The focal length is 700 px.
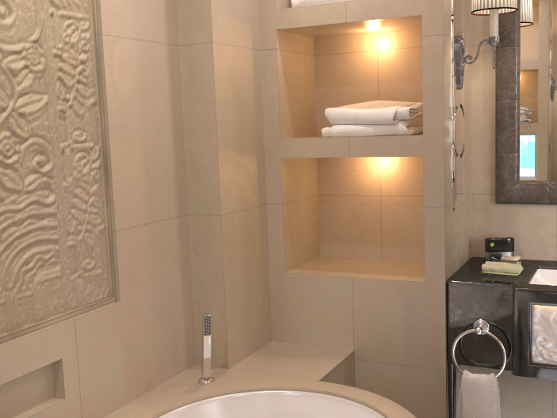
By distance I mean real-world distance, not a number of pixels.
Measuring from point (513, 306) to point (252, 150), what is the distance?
3.86 feet

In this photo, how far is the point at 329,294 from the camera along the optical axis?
2905mm

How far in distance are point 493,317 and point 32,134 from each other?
68.2 inches

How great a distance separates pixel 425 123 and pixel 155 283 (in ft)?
3.81

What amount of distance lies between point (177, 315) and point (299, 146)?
2.75 ft

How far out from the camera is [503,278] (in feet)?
8.77

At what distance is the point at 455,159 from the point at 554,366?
2.81 feet

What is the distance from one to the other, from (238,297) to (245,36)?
1.04 metres

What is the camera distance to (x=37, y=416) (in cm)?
206

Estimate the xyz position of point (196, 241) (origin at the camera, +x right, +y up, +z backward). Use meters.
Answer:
(-0.31, -0.12, -2.72)

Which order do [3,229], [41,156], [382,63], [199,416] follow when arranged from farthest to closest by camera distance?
[382,63] > [199,416] > [41,156] > [3,229]

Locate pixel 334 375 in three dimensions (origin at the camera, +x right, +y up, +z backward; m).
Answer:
(0.22, -0.64, -2.70)

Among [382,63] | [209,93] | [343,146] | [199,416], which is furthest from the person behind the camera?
[382,63]

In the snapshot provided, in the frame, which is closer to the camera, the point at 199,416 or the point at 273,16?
the point at 199,416

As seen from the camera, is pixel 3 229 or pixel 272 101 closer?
pixel 3 229

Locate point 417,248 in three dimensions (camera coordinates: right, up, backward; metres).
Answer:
(0.61, -0.18, -3.10)

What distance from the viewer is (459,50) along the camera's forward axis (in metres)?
2.74

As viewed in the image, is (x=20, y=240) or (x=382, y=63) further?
(x=382, y=63)

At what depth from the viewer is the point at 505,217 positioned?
9.93ft

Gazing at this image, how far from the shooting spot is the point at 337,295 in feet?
9.47

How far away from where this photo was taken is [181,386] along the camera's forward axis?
2.56 meters

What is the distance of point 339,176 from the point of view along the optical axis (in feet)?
10.6

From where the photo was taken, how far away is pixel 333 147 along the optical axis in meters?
2.81
